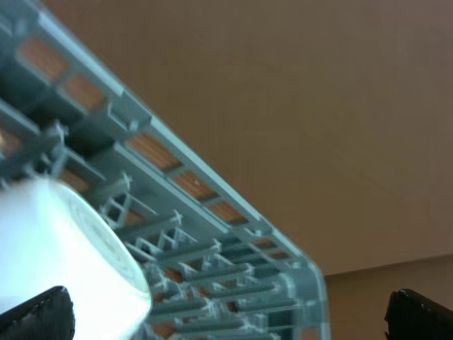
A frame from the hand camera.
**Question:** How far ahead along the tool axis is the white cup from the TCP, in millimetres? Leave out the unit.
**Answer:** 54

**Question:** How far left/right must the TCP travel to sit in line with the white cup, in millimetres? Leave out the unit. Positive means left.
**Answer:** 94

